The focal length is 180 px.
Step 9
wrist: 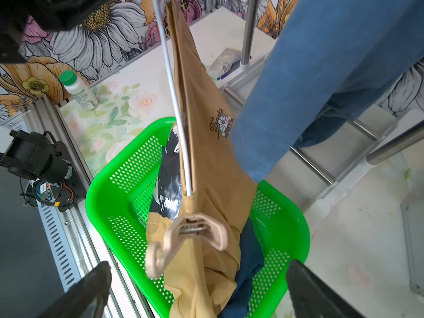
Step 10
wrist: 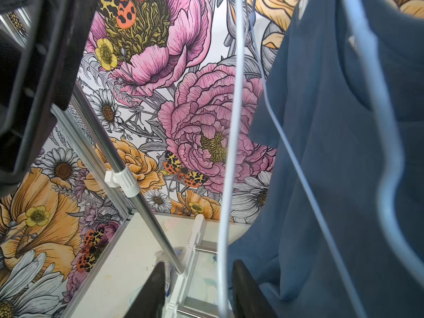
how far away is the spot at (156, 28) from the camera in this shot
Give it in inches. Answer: 14.1 inches
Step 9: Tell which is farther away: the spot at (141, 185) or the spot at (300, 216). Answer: the spot at (141, 185)
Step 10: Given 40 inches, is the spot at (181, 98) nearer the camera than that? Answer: yes
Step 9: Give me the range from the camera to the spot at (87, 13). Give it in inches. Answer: 4.3 inches
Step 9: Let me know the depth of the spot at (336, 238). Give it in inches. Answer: 15.0 inches
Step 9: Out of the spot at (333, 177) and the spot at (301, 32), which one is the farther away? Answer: the spot at (333, 177)
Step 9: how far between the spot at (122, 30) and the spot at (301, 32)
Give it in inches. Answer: 28.3 inches
